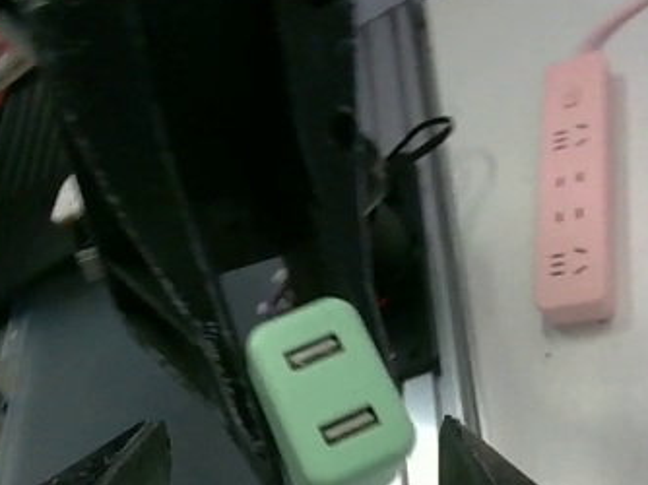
Is the pink power strip more or less of a hazard to an arm working on the right side of the view than to one on the left? more
Hit the pink power strip from its left side, as seen in the image: would it move toward the picture's middle? no
